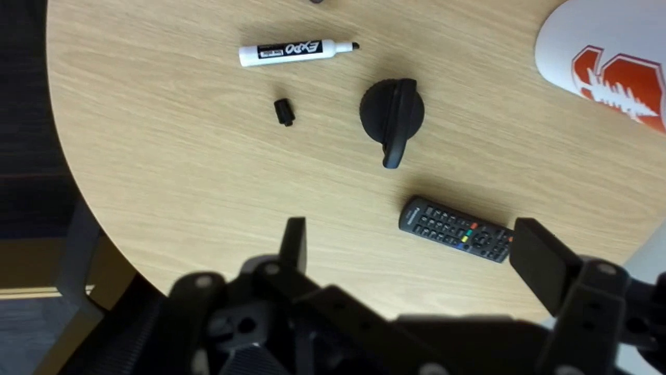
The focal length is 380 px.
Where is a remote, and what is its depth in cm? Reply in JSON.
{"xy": [431, 220], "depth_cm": 46.1}
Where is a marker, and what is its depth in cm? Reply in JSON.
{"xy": [299, 51], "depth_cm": 37.1}
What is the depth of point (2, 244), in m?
1.368
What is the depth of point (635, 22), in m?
0.287
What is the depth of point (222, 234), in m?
0.489
